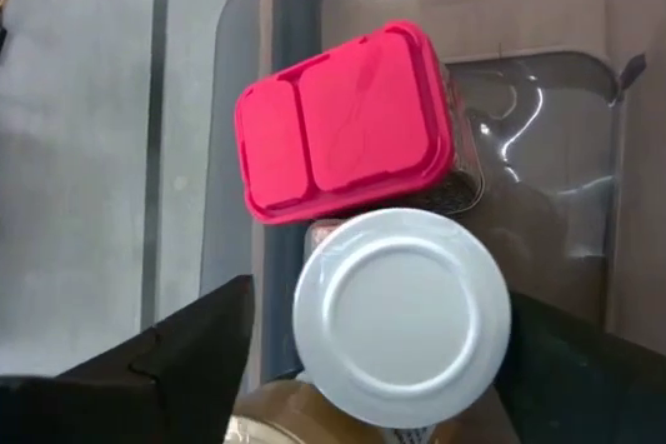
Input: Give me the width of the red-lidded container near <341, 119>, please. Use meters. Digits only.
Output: 0.045
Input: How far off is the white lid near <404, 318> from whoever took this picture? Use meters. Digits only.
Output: 0.080
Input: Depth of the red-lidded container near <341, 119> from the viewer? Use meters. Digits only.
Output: 0.111
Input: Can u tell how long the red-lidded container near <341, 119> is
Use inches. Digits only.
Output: 2.5
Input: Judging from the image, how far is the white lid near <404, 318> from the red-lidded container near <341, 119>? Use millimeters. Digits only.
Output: 58
